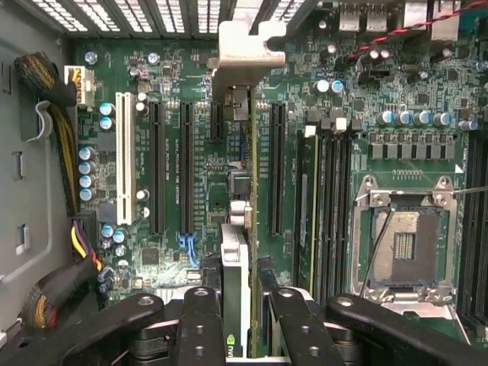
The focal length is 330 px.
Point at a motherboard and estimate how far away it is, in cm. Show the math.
Position in the image: (359, 156)
Endpoints: (79, 165), (467, 169)
Span in pixels = √((467 - 79)² + (169 - 165)²) = 388 px
Real span ≈ 27.1 cm
Distance = focal length × real span / span in pixels = 330 × 27.1 / 388 = 23.0 cm
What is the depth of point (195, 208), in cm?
23.2
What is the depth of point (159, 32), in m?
0.21
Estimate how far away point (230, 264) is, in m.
0.13
